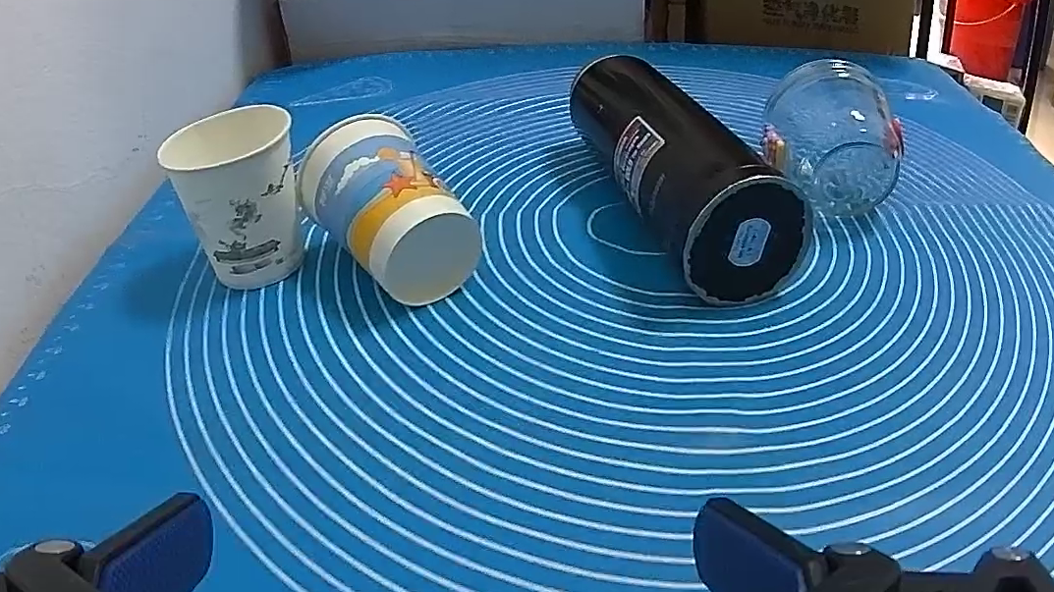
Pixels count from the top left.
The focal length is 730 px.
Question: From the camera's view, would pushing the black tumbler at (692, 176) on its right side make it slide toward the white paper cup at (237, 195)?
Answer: Yes

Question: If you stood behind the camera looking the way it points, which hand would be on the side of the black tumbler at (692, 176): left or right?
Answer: Right

